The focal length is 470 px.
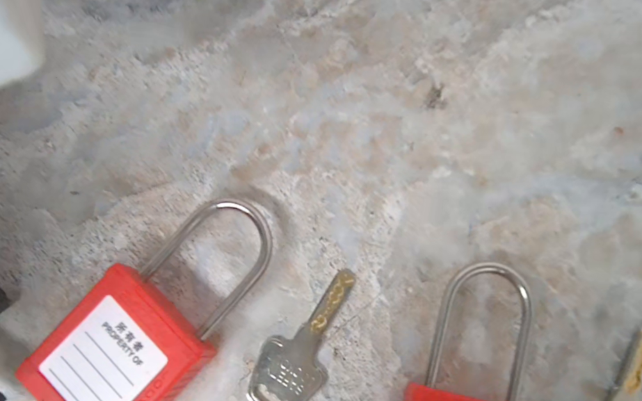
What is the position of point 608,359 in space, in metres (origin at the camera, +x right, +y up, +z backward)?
(0.099, -0.051, -0.152)

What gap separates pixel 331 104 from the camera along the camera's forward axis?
0.179 m

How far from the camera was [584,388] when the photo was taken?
0.490ft

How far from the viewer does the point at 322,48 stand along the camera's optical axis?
0.184 metres

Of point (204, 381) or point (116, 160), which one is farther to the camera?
point (116, 160)

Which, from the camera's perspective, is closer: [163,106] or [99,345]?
[99,345]

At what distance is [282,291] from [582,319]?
0.342ft

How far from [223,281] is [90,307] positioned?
4.2 cm

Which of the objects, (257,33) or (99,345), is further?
(257,33)

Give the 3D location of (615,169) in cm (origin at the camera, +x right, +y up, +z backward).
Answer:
(10.3, 0.9, -16.9)

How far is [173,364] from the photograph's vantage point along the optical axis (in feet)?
0.451

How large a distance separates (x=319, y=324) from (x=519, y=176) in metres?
0.086

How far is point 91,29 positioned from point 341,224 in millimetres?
112

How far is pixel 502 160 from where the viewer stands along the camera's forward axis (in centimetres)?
17.1

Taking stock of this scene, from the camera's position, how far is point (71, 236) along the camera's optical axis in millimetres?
169

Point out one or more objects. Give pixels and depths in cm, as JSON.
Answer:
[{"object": "key", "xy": [300, 357], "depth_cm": 15.3}]

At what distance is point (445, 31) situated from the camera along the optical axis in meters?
0.184

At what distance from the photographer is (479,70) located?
180 millimetres
